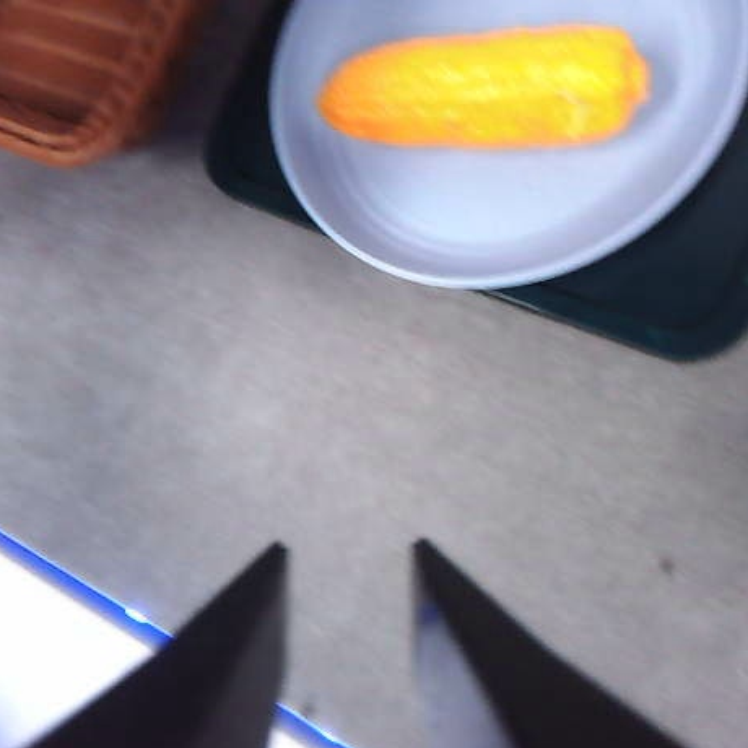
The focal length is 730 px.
### For my lab report, what is the width of the corn at (519, 88)? I need it in metres. Format: JSON
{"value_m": 0.043}

### Next: overall length of the corn at (519, 88). I need it in metres. Format: JSON
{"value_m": 0.135}

### Does the basket at (60, 82) or the plate at (443, 218) sit farther from the camera? Format: JSON
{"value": "basket"}

### Tell me the distance from the viewpoint to the corn at (519, 88). I need it in metres. Format: JSON
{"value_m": 0.284}

### Taking depth into account, what's the distance between the basket at (60, 82) and the black tray at (678, 293)? I need it in metres. Format: JSON
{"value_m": 0.335}

